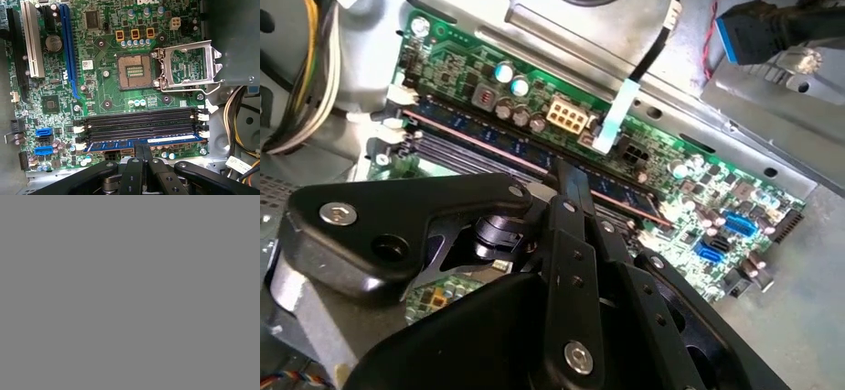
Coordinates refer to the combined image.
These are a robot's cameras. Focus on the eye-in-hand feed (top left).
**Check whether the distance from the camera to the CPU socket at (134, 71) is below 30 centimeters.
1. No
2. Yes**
2

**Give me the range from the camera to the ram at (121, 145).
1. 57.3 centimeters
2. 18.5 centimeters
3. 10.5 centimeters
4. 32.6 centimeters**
2

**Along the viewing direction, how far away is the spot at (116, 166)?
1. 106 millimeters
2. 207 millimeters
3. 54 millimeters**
1

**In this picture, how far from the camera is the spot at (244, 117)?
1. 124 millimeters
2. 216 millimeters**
2

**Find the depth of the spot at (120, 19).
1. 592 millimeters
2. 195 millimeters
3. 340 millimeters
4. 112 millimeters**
2

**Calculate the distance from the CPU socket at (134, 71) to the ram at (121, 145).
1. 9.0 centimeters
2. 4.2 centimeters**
1

